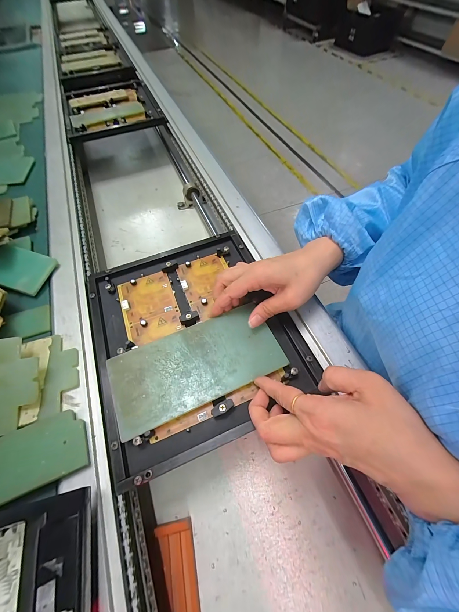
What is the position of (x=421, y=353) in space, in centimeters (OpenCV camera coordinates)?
(13.8, 3.5, 17.4)

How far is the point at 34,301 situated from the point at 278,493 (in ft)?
1.347

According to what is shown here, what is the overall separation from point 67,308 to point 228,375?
0.232 meters

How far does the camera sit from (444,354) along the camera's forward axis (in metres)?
0.161

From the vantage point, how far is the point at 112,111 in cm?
60.0

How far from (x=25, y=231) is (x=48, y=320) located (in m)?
0.188

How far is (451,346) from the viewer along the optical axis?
15.8 cm

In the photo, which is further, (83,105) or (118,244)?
(83,105)

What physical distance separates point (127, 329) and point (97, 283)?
9.1 cm

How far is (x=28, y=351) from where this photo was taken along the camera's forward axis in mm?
280

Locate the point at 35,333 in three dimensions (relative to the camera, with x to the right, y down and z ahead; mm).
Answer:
(-245, 34, 305)

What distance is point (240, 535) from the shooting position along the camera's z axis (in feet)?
0.944

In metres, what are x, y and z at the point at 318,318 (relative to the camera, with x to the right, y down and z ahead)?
(0.112, 0.016, 0.303)

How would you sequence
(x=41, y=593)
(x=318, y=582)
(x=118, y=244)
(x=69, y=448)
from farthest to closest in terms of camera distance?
(x=118, y=244) → (x=318, y=582) → (x=69, y=448) → (x=41, y=593)

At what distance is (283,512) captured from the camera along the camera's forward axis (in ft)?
0.980

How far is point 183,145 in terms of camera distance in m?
0.525

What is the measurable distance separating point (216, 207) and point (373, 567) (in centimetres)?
54.1

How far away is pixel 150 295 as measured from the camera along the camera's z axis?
336 mm

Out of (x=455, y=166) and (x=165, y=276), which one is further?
(x=165, y=276)

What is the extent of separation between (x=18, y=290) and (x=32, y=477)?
0.780 feet

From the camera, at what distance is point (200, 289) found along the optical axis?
340 mm

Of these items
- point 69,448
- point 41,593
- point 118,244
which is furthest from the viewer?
point 118,244

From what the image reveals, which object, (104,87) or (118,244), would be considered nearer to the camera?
(118,244)
